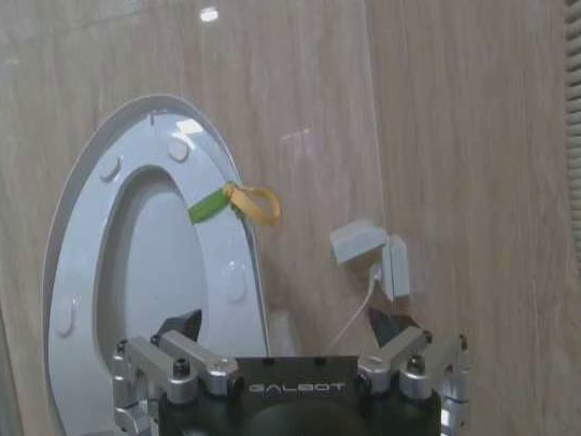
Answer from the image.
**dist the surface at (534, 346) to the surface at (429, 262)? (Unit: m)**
0.266 meters

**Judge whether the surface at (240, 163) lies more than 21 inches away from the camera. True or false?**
True

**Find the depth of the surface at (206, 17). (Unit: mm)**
849 millimeters

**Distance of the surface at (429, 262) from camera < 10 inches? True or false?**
False

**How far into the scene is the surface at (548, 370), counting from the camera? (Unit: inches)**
13.6 inches

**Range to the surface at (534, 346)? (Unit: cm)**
36.2 centimeters

